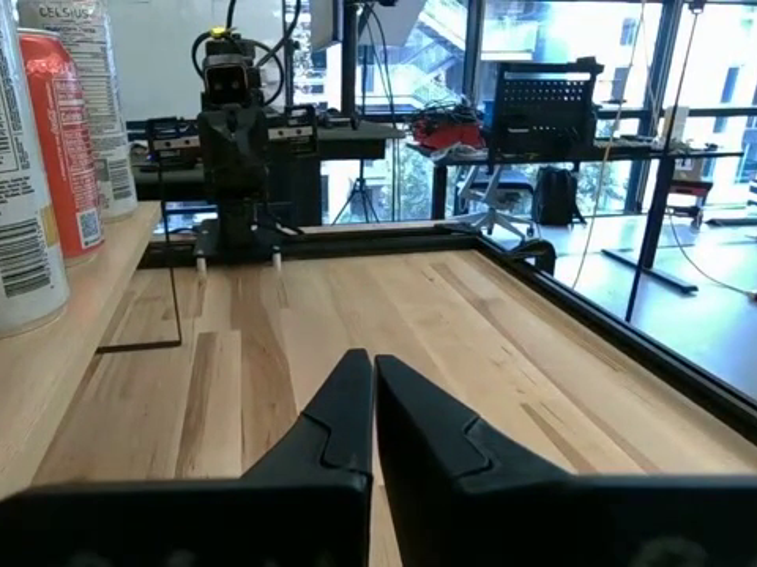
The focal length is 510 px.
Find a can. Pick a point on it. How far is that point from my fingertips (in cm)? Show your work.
Where the fingertips would meet: at (384, 370), depth ≈ 10.9 cm
Can: at (52, 79), depth ≈ 25.6 cm
Forward = object depth − fingertip depth = 25.6 − 10.9 = 14.7 cm
Right of the fingertips ≈ -15.3 cm
Down from the fingertips ≈ -12.2 cm
Total distance = √(forward² + right² + down²) = √(14.7² + (-15.3)² + (-12.2)²) = 24.5 cm
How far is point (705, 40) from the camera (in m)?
4.262
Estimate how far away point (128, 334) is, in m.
0.535
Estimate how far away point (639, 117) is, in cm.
421.2
